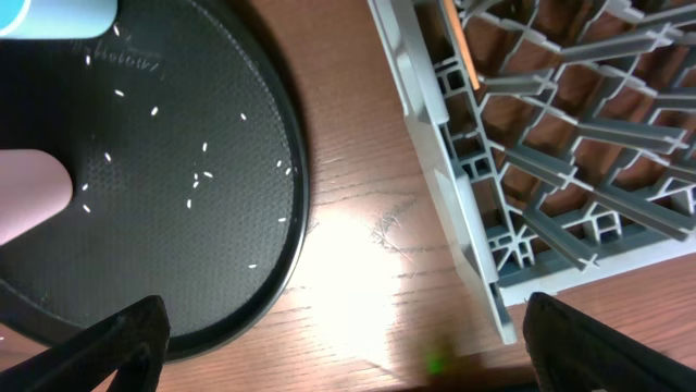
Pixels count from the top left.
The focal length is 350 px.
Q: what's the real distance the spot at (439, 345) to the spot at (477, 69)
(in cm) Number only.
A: 25
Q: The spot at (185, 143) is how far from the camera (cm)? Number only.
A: 29
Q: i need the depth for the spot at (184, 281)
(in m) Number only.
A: 0.33
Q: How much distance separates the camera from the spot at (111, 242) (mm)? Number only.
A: 321
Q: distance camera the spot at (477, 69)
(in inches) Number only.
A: 10
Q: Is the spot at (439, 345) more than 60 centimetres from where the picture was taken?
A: no
